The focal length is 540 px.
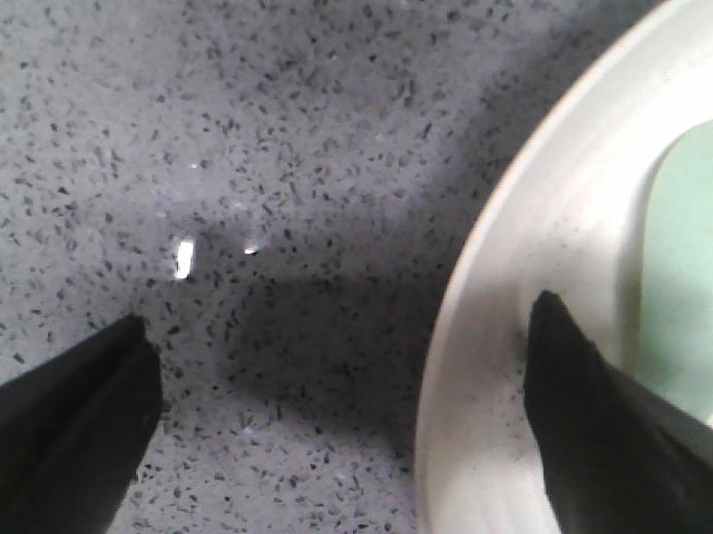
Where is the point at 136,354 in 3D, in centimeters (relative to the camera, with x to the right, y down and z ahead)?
(-3.8, 1.9, 9.4)

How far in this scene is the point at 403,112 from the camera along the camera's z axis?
13.3 cm

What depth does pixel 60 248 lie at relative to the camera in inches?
5.38

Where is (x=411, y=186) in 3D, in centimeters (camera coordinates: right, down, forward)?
(1.3, -1.4, 13.5)

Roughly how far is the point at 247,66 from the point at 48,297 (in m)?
0.076

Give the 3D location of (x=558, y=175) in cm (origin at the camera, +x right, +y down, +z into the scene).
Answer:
(4.4, -1.5, 12.1)

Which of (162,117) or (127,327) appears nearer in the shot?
(127,327)

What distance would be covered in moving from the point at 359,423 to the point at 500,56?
9.8cm

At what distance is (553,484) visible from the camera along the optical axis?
100mm

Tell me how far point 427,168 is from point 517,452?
0.245ft

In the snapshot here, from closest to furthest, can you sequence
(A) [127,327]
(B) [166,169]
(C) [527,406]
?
(A) [127,327] < (C) [527,406] < (B) [166,169]

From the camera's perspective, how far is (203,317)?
0.139m

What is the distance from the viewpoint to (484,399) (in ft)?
0.435

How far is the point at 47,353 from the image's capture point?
5.51 inches

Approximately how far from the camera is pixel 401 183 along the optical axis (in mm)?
135

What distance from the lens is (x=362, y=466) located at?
0.472 ft

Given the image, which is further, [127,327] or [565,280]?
[565,280]

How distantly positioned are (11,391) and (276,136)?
0.080 metres

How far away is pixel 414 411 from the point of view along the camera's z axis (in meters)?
0.142

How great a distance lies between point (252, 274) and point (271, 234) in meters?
0.011

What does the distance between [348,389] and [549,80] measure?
9.2 cm

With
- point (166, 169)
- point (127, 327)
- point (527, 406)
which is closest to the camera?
point (127, 327)
